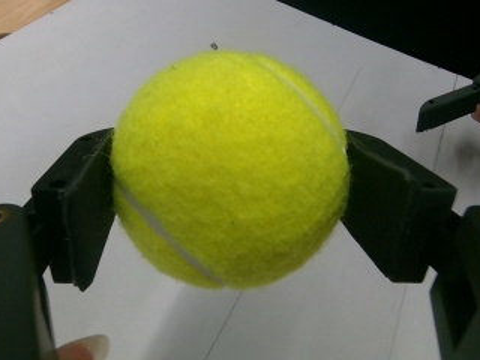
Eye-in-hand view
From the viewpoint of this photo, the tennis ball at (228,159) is 7.9 cm away.
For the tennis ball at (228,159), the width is 6.7 cm.
